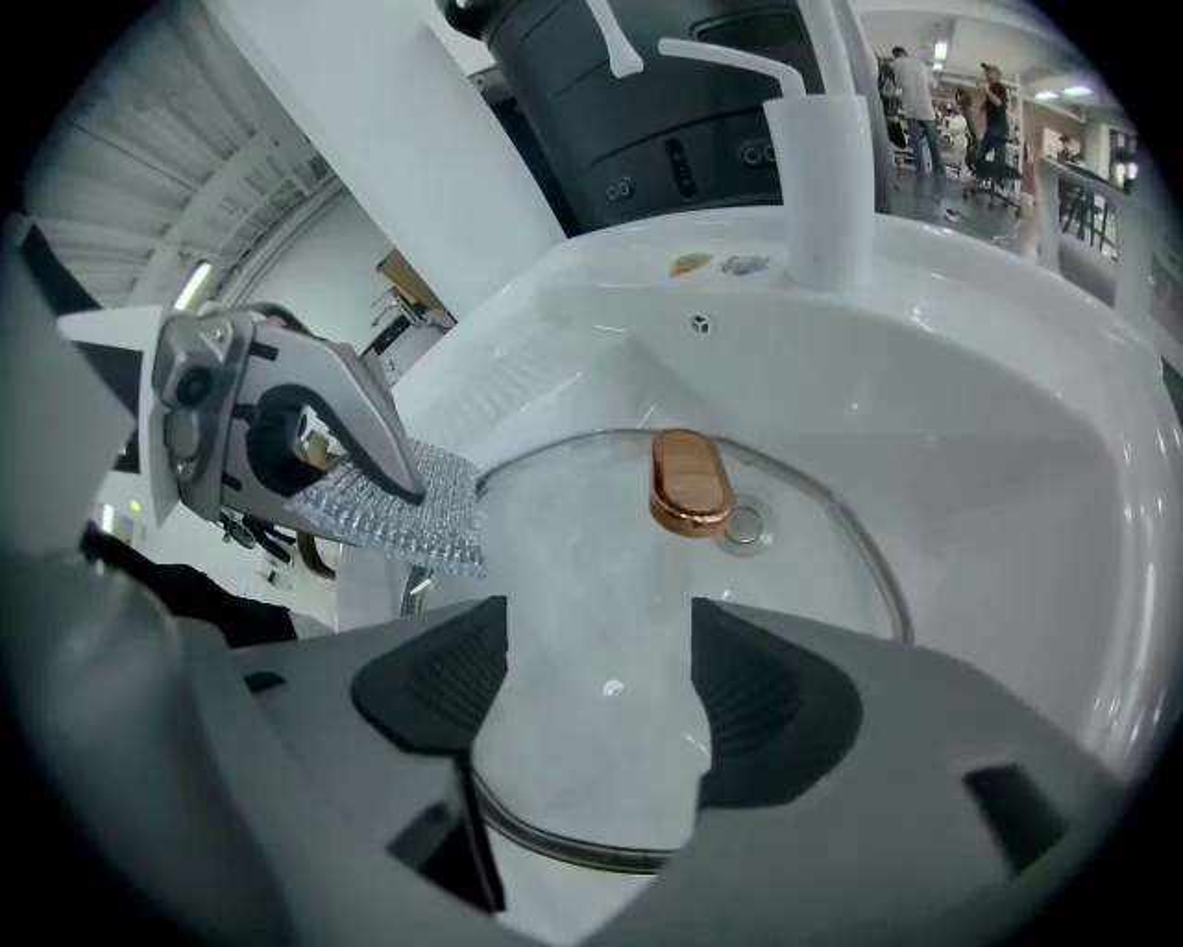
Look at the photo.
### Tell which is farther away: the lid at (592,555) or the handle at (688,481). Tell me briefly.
Looks like the lid.

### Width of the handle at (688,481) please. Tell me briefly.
Something like 4 cm.

